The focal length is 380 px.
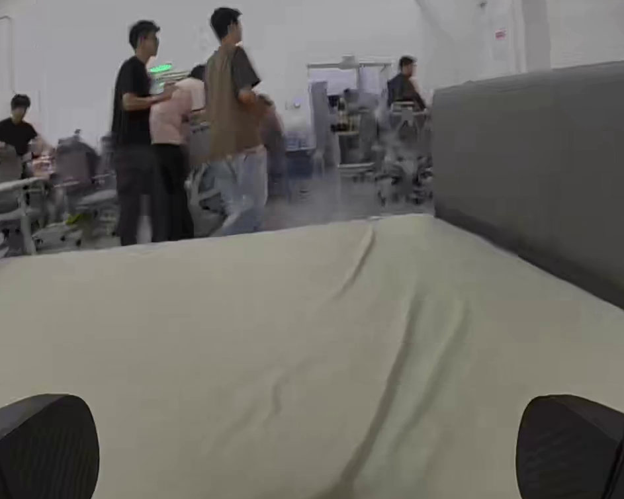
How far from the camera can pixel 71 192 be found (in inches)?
164.79

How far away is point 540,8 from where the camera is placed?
5.69 meters

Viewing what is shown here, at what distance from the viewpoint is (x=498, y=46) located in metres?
6.67

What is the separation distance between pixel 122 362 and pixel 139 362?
0.04 meters

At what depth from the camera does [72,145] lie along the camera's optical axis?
4.06 meters

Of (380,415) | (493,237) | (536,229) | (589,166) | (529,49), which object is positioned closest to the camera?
(380,415)

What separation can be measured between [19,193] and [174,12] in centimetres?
540.1

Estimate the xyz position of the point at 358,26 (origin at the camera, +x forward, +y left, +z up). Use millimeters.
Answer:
(6529, -952, 4376)

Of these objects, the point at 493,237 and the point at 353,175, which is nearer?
the point at 493,237

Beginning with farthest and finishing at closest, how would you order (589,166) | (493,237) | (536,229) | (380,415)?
(493,237)
(536,229)
(589,166)
(380,415)

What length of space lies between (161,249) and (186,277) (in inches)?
14.61

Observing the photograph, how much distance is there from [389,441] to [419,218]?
1.13m

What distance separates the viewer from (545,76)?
75.6cm

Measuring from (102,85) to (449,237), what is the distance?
23.594 ft

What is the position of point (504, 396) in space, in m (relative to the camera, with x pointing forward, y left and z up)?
(0.486, -0.282, -0.221)

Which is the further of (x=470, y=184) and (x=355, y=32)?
(x=355, y=32)

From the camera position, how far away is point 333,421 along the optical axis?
49.2cm

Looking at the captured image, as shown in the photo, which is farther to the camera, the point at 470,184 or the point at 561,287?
the point at 470,184

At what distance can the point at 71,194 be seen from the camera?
4.19 meters

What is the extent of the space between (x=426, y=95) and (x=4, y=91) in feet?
29.05

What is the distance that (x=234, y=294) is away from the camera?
0.92 meters

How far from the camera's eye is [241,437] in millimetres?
470

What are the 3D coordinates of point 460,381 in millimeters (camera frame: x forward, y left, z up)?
(538, -230, -208)
